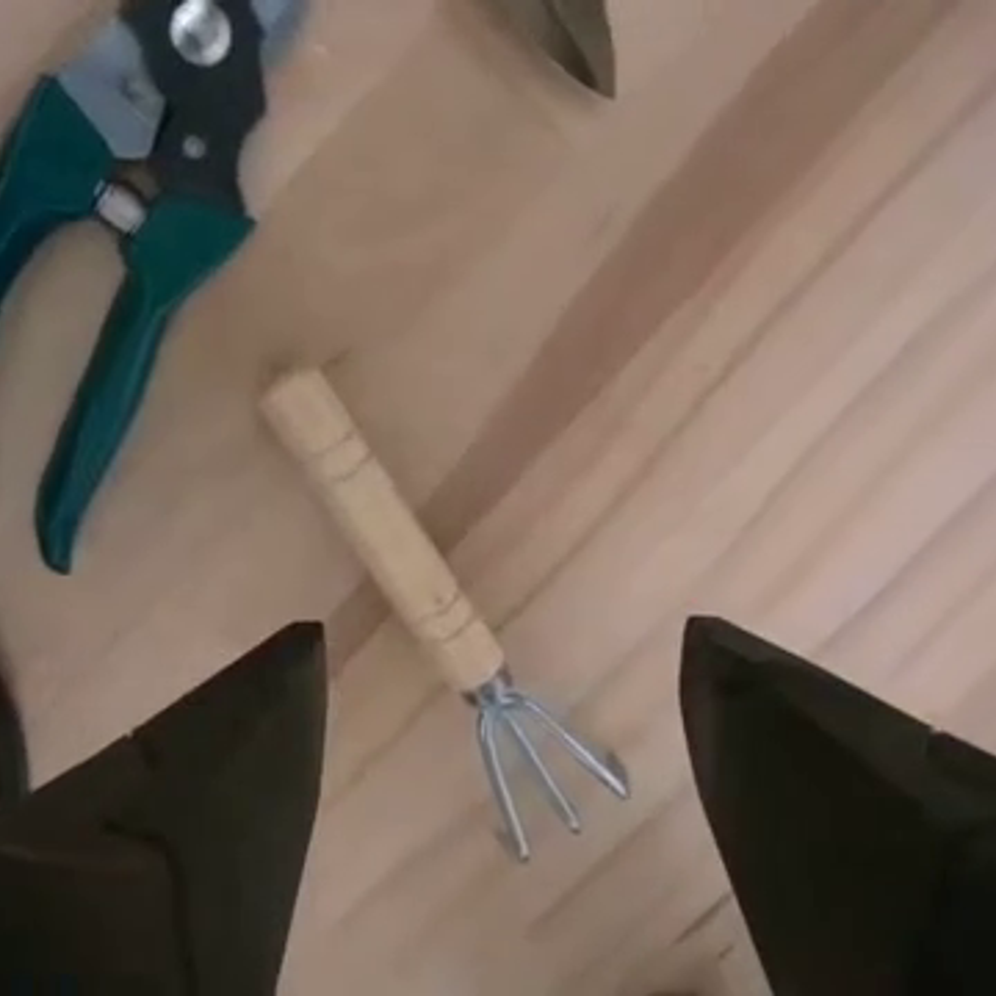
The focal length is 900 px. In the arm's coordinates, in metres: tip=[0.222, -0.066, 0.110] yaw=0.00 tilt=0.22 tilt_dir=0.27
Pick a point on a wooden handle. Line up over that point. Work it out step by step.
Wooden handle: pixel (305, 413)
Spot straight below the gripper: (366, 441)
Offset right in the picture ≈ -0.014 m
Offset up in the picture ≈ 0.008 m
Picture right, in the arm's axes = (cos(yaw), sin(yaw)) = (cos(0.00), sin(0.00)) = (1.000, 0.000)
Picture up, in the arm's axes = (-sin(yaw), cos(yaw)) = (0.000, 1.000)
Move = offset right × picture right + offset up × picture up = -0.014 × (1.000, 0.000) + 0.008 × (0.000, 1.000) = (-0.014, 0.008) m
New position = tip + move = (0.222, -0.066) + (-0.014, 0.008) = (0.208, -0.058) m
Length of the move = √((-0.014)² + 0.008²) = 0.016 m
Already lined up (within 0.02 m)? 0.016 < 0.02, so yes
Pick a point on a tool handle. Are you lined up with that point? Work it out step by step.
Tool handle: pixel (189, 236)
Spot straight below the gripper: (366, 441)
Offset right in the picture ≈ -0.038 m
Offset up in the picture ≈ 0.048 m
Picture right, in the arm's axes = (cos(yaw), sin(yaw)) = (cos(0.00), sin(0.00)) = (1.000, 0.000)
Picture up, in the arm's axes = (-sin(yaw), cos(yaw)) = (0.000, 1.000)
Move = offset right × picture right + offset up × picture up = -0.038 × (1.000, 0.000) + 0.048 × (0.000, 1.000) = (-0.038, 0.048) m
New position = tip + move = (0.222, -0.066) + (-0.038, 0.048) = (0.184, -0.018) m
Length of the move = √((-0.038)² + 0.048²) = 0.061 m
Lined up (within 0.02 m)? 0.061 ≥ 0.02, so no
